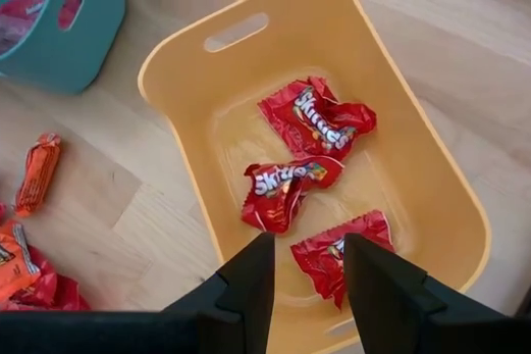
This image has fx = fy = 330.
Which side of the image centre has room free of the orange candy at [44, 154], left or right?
Right
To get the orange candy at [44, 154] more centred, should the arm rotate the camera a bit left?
Yes
